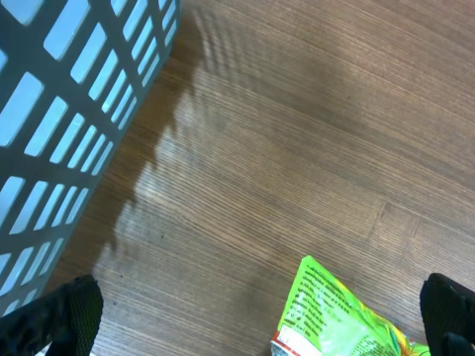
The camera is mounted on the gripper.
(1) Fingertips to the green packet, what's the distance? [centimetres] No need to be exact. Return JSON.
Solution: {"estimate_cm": 18}
